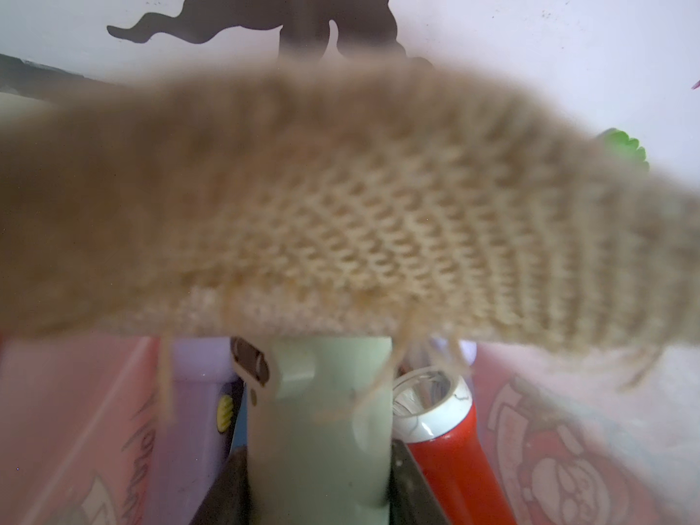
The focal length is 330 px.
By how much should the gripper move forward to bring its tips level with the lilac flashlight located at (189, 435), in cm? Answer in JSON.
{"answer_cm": 5}
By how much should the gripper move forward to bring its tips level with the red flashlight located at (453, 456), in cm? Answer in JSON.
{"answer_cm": 5}
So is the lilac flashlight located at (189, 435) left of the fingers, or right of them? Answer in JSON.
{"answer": "left"}
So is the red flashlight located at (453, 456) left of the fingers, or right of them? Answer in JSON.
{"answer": "right"}
